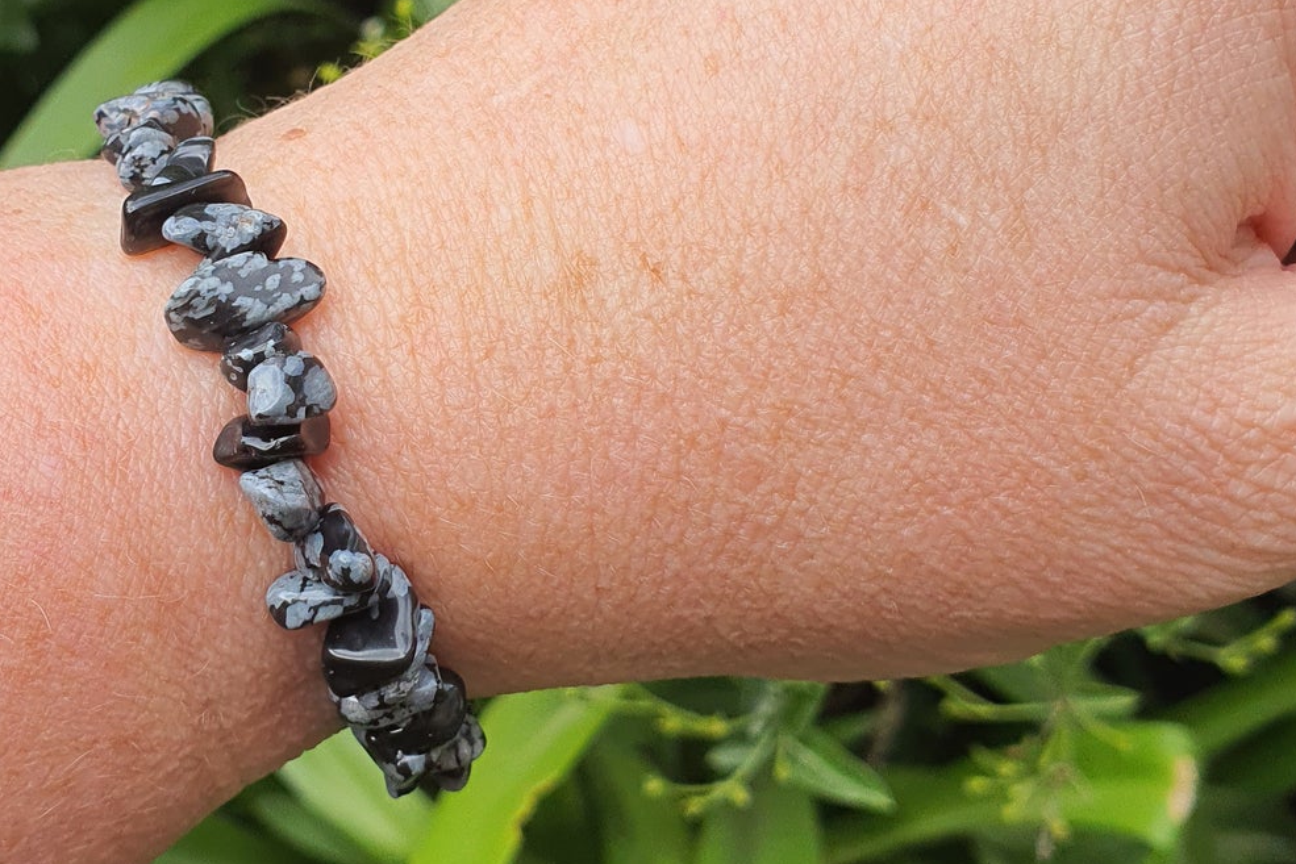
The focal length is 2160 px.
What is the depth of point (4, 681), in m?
0.172
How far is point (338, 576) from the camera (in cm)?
17.3
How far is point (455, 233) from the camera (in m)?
0.185
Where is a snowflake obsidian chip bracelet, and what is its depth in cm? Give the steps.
Location: (286, 435)
Edge pixels: (144, 91), (437, 789)
Size in pixels = sqrt((437 - 144)**2 + (789 - 91)**2) = 757 px
Real size ~ 6.2 cm
Distance from the camera = focal length * real size / size in pixels = 2160 * 6.2 / 757 = 17.7 cm
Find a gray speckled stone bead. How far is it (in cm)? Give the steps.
Location: (240, 296)
Edge pixels: (169, 318), (326, 275)
Size in pixels = sqrt((326 - 169)**2 + (318 - 275)**2) = 163 px
Real size ~ 1.3 cm
Distance from the camera = focal length * real size / size in pixels = 2160 * 1.3 / 163 = 17.2 cm
